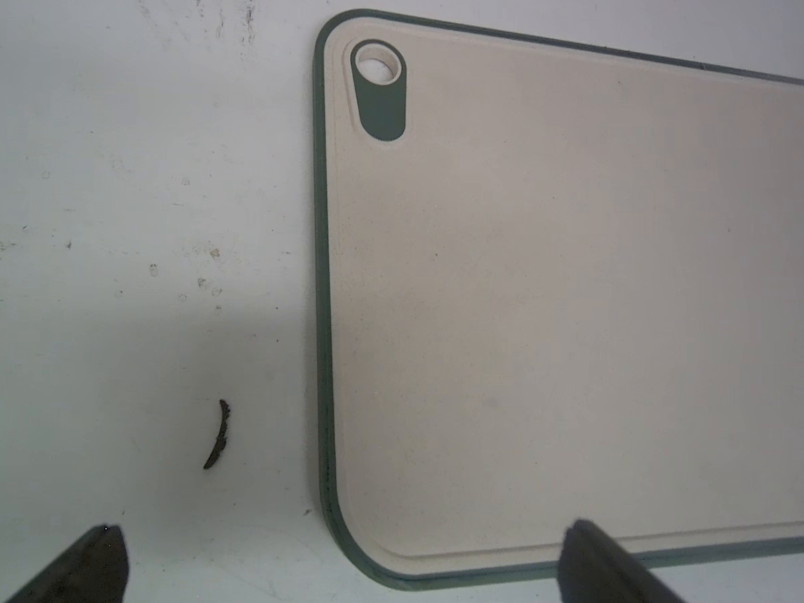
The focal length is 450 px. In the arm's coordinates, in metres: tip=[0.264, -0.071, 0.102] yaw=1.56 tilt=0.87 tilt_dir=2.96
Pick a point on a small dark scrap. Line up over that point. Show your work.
Small dark scrap: at (219, 443)
Spot straight below the gripper: (299, 514)
Offset right in the picture ≈ -0.033 m
Offset up in the picture ≈ 0.026 m
Picture right, in the arm's axes = (cos(yaw), sin(yaw)) = (cos(1.56), sin(1.56)) = (0.011, 1.000)
Picture up, in the arm's axes = (-sin(yaw), cos(yaw)) = (-1.000, 0.011)
Move = offset right × picture right + offset up × picture up = -0.033 × (0.011, 1.000) + 0.026 × (-1.000, 0.011) = (-0.026, -0.033) m
Target = tip + move = (0.264, -0.071) + (-0.026, -0.033) = (0.238, -0.104) m
Distance to move = √((-0.026)² + (-0.033)²) = 0.042 m
Lined up before the move (within 0.02 m)? 0.042 ≥ 0.02, so no
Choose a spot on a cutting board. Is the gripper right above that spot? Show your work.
Cutting board: at (636, 331)
Spot straight below the gripper: (299, 514)
Offset right in the picture ≈ 0.173 m
Offset up in the picture ≈ 0.080 m
Picture right, in the arm's axes = (cos(yaw), sin(yaw)) = (cos(1.56), sin(1.56)) = (0.011, 1.000)
Picture up, in the arm's axes = (-sin(yaw), cos(yaw)) = (-1.000, 0.011)
Move = offset right × picture right + offset up × picture up = 0.173 × (0.011, 1.000) + 0.080 × (-1.000, 0.011) = (-0.078, 0.174) m
Target = tip + move = (0.264, -0.071) + (-0.078, 0.174) = (0.186, 0.103) m
Distance to move = √((-0.078)² + 0.174²) = 0.191 m
Lined up (within 0.02 m)? 0.191 ≥ 0.02, so no
